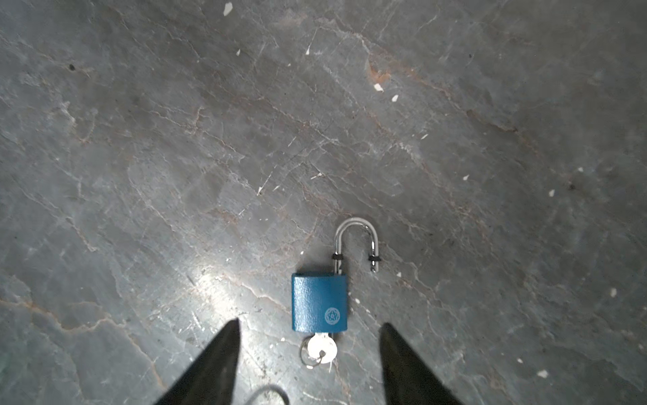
Operator: Please report the left/right offset of the silver key located at column 322, row 348 from the gripper. Measure in centimetres. Roughly is fine.
Robot: right by 1
Operator: please estimate depth for the silver key located at column 322, row 348
Measure in centimetres. Roughly is fine.
Robot: 15
Operator: What distance lies between the blue padlock located at column 319, row 303 and the tips of the gripper, in centimetres? Roughly is fine.
Robot: 6
